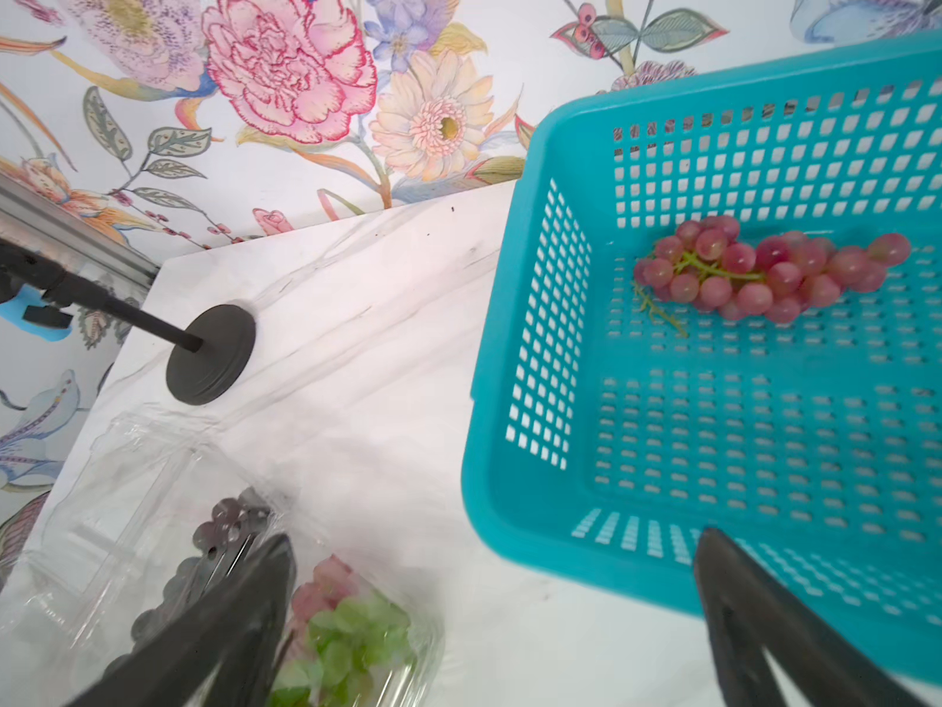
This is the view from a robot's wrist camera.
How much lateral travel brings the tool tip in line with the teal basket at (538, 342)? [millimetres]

28 mm to the right

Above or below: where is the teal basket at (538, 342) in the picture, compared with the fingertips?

above

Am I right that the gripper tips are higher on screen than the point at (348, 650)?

yes

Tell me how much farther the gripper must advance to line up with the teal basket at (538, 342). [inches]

around 5.8 in

